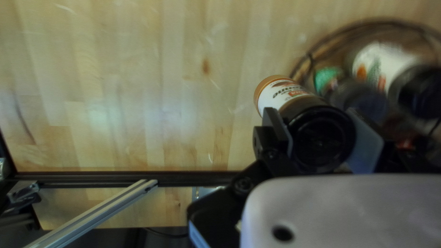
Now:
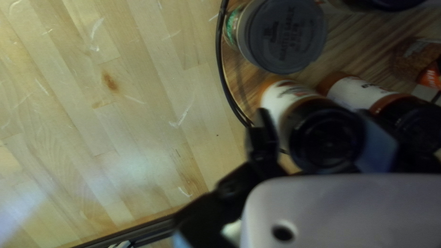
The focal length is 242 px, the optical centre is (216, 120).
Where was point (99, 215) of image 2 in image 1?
[139, 154]
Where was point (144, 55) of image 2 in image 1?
[239, 58]
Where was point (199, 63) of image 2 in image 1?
hidden
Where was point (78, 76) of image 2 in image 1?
[186, 53]
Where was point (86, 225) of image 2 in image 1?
[125, 158]
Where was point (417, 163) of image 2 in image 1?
on the gripper
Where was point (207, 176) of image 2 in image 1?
[232, 153]
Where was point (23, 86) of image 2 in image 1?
[142, 43]
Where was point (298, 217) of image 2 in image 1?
on the gripper
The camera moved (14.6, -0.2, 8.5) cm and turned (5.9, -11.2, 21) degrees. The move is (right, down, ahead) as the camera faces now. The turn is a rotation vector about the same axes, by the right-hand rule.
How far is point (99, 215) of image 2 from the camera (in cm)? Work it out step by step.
Same point in image 1: (139, 154)
Lens distortion: small
Without the rotation = (139, 154) rotated by (-5.9, 11.2, -21) degrees = (208, 194)
Parallax in x = 208 − 99 = 109 px
Pixels from centre = 208 − 216 = -8 px
Depth = (focal length × move right − pixels from centre × move ahead) ÷ parallax = (242 × 14.6 − (-8) × 8.5) ÷ 109 = (3533.2 − (-68)) ÷ 109 = 3601.2 ÷ 109 = 33.0 cm
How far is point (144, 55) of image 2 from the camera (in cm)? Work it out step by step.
Same point in image 1: (239, 58)
Lens distortion: small
Without the rotation = (239, 58) rotated by (-5.9, 11.2, -21) degrees = (266, 69)
Parallax in x = 266 − 144 = 122 px
Pixels from centre = 266 − 216 = 50 px
Depth = (focal length × move right − pixels from centre × move ahead) ÷ parallax = (242 × 14.6 − 50 × 8.5) ÷ 122 = (3533.2 − 425) ÷ 122 = 3108.2 ÷ 122 = 25.5 cm
